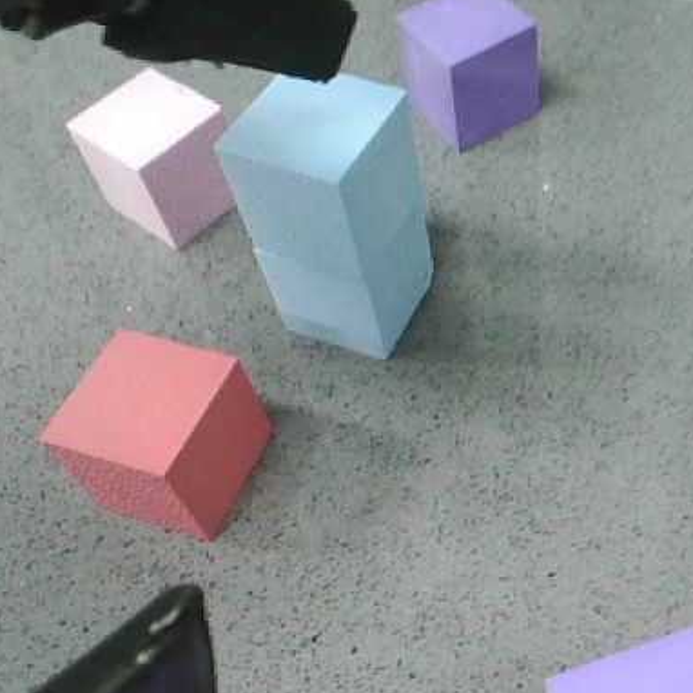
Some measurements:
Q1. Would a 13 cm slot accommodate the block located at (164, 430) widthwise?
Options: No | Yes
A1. Yes

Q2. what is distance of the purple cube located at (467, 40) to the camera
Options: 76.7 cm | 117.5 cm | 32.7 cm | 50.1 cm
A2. 50.1 cm

